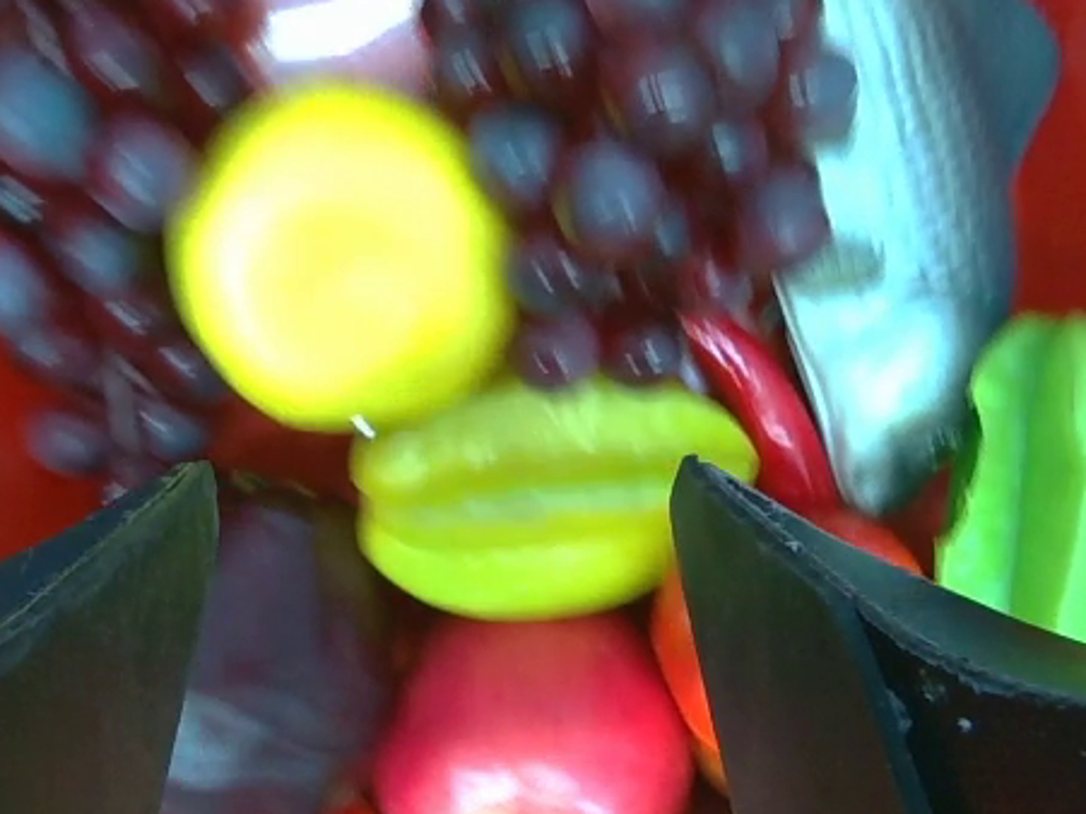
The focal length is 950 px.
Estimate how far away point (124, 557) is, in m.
0.107
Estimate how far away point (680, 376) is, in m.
0.209
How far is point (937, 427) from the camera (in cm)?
22.3
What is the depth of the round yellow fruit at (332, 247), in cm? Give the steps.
Physical span ≈ 7.5 cm
Endpoints: (260, 98), (415, 417)
Span in the image = √((415 − 260)² + (417 − 98)²) = 355 px
Distance = focal length × physical span / span in the image = 950 × 7.5 / 355 = 20.1 cm
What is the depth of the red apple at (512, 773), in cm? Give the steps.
Physical span ≈ 7.4 cm
Endpoints: (376, 778), (691, 768)
Span in the image = √((691 − 376)² + (778 − 768)²) = 315 px
Distance = focal length × physical span / span in the image = 950 × 7.4 / 315 = 22.3 cm
